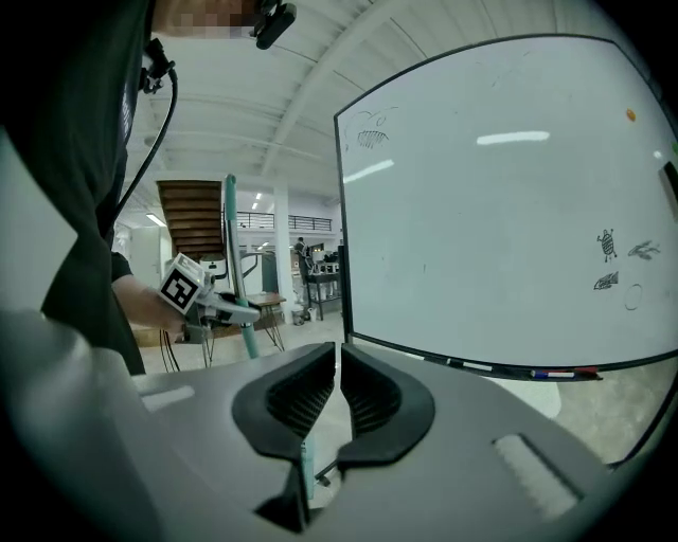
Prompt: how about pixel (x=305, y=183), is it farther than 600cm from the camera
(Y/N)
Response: N

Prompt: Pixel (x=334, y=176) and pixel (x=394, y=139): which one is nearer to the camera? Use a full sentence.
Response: Weighing pixel (x=334, y=176) against pixel (x=394, y=139) for camera distance, the nearer is pixel (x=394, y=139).

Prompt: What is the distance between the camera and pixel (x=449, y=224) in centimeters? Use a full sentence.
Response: From the viewpoint of this photo, pixel (x=449, y=224) is 31cm away.

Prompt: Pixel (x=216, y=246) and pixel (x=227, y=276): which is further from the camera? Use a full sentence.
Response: Between pixel (x=227, y=276) and pixel (x=216, y=246), the one that lies farther from the camera is pixel (x=216, y=246).

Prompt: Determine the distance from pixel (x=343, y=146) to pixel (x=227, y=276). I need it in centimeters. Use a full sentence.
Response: Between pixel (x=343, y=146) and pixel (x=227, y=276), the distance is 336cm.

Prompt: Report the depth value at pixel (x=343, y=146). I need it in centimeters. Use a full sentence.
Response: Measured from the camera, pixel (x=343, y=146) is 51cm away.

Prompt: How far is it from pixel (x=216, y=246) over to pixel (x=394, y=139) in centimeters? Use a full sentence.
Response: Pixel (x=216, y=246) and pixel (x=394, y=139) are 446cm apart.

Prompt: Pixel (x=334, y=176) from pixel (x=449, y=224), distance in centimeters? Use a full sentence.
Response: Taking depth into account, pixel (x=334, y=176) and pixel (x=449, y=224) are 326cm apart.

